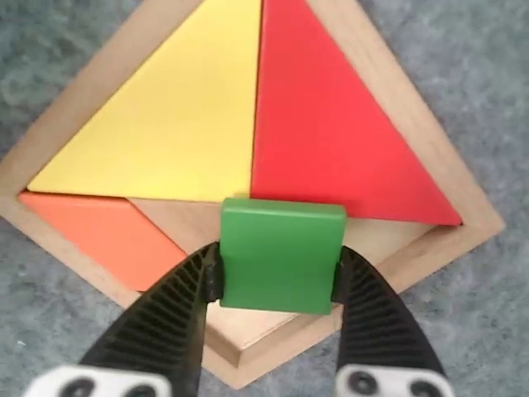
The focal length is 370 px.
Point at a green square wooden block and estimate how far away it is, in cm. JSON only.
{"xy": [281, 252], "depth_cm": 12.6}
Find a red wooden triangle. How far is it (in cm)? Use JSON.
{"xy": [322, 124], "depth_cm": 11.9}
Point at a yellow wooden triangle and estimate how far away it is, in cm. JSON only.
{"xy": [174, 116], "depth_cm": 12.0}
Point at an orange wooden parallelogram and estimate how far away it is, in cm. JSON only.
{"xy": [108, 236], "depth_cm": 13.8}
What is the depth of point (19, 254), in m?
0.14
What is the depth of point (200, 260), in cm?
11.7
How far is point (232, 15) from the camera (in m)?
0.11
